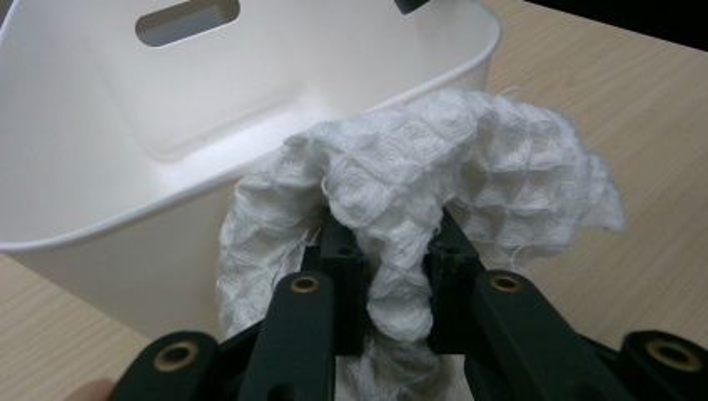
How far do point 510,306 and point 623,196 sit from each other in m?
0.247

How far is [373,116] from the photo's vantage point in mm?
92

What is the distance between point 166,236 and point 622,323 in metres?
0.229

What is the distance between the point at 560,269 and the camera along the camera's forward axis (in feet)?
0.727

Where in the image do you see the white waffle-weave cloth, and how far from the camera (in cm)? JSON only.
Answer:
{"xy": [434, 176], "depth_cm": 8.4}

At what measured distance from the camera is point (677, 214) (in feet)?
0.777

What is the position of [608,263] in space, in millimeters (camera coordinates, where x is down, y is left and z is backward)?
(38, -156, -221)

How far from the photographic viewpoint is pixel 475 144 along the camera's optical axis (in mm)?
89

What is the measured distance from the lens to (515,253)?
0.107 metres

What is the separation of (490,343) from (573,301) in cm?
18.2

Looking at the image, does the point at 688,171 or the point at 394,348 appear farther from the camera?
the point at 688,171

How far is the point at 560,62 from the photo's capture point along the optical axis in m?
0.361

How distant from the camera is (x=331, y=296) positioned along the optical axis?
68 millimetres

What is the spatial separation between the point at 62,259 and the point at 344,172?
0.077 metres

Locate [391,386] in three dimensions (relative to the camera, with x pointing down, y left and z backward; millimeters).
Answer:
(43, -9, -84)

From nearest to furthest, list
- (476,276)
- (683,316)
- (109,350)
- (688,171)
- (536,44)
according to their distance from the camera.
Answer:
(476,276), (683,316), (109,350), (688,171), (536,44)

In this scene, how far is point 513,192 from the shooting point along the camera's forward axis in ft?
0.317
